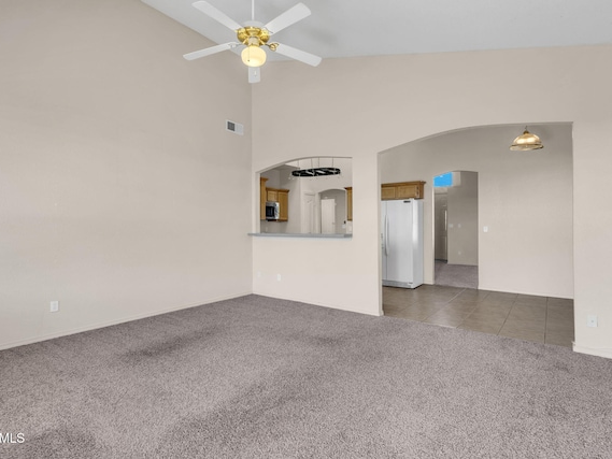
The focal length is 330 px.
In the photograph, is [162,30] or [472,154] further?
[472,154]

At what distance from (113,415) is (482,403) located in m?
2.41

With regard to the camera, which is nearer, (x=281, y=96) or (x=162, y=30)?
(x=162, y=30)

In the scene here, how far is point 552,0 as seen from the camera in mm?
2833

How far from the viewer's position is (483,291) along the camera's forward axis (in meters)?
6.31

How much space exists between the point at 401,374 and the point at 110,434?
2.08 m

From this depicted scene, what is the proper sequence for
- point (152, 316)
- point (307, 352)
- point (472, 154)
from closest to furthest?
1. point (307, 352)
2. point (152, 316)
3. point (472, 154)

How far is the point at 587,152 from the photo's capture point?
3.30m

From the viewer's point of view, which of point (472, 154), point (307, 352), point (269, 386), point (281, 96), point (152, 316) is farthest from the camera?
point (472, 154)

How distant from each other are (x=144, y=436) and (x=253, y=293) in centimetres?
400

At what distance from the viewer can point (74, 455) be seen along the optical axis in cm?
169

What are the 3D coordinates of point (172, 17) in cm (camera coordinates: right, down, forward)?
(-185, -293, 455)

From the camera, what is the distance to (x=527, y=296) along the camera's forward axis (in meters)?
5.92

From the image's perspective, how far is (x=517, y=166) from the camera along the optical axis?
6.21 m

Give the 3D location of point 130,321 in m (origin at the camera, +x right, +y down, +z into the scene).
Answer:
(-2.20, 1.16, 4.10)

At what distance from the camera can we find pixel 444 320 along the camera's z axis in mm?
4357

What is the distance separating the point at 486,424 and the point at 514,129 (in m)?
5.82

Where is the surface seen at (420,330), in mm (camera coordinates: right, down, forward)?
(1318, 1173, 3927)

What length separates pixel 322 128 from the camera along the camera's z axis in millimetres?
5056

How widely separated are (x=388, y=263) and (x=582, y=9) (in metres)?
4.86

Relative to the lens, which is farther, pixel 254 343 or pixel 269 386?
pixel 254 343

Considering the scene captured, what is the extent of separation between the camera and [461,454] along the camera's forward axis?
1776 mm

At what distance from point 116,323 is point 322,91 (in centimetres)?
424
